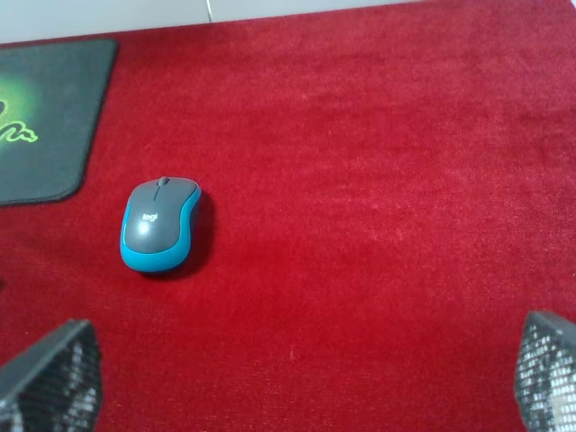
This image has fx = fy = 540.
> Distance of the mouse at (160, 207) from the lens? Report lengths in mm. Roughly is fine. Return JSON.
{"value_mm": 424}
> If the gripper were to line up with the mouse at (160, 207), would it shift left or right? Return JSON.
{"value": "left"}
